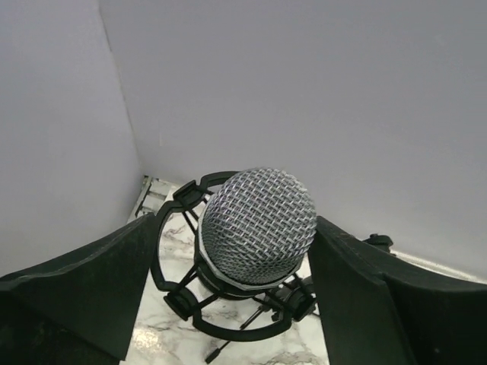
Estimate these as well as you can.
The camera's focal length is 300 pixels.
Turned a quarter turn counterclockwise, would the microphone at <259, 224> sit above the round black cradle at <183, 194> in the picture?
yes
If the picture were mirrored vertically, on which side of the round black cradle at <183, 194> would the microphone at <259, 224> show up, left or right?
right
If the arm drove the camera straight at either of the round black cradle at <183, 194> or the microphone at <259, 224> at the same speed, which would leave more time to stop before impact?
the round black cradle
